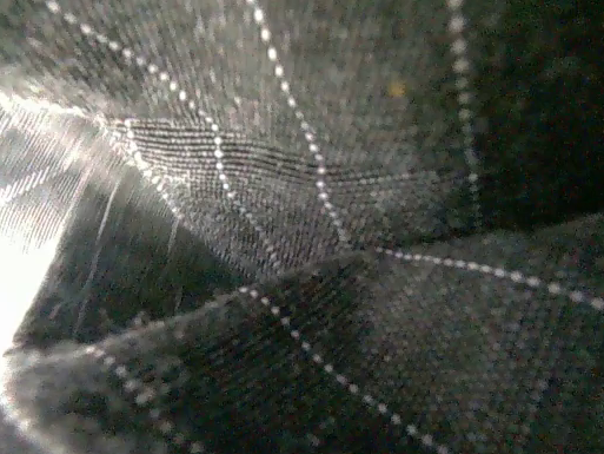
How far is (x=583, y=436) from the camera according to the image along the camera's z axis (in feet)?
0.103

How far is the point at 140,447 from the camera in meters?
0.031

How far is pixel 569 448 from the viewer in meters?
0.031

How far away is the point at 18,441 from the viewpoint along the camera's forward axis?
33 mm
